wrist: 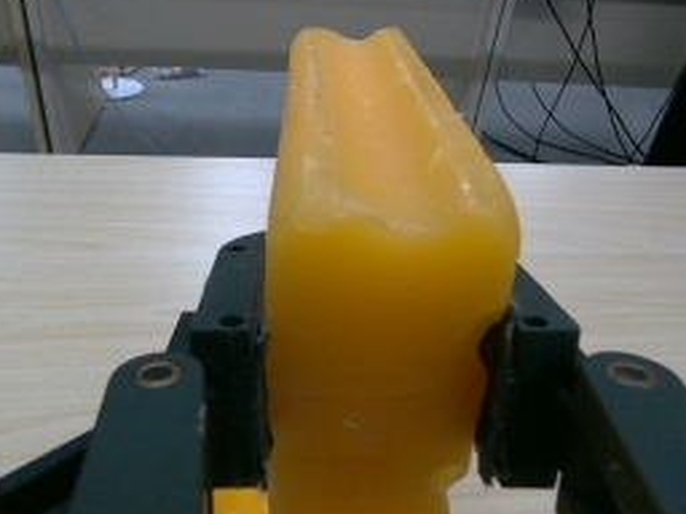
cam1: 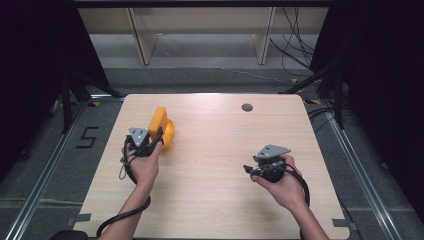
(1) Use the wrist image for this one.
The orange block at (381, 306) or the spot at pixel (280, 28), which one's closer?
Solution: orange block at (381, 306)
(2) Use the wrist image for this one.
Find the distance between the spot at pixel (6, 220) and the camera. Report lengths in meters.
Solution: 0.32
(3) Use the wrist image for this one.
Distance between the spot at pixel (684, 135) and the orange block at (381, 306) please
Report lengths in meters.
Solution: 1.51
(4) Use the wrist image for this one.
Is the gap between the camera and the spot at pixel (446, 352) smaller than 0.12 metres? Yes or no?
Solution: Yes
